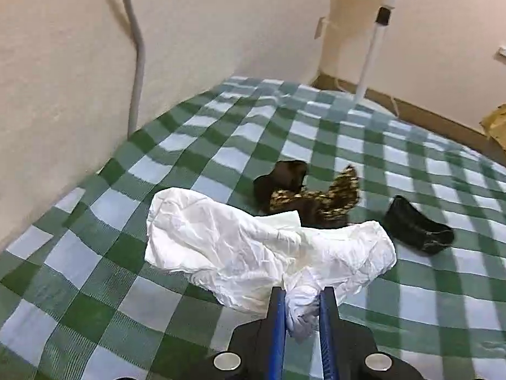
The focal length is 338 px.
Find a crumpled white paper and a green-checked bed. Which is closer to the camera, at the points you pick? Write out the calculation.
Crumpled white paper: at (248, 250), depth ~ 11.9 cm
Green-checked bed: at (84, 293), depth ~ 16.9 cm
Compare the depths: 11.9 < 16.9
Closer: crumpled white paper
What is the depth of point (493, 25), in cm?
112.0
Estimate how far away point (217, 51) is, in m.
0.43
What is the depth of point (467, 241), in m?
0.31
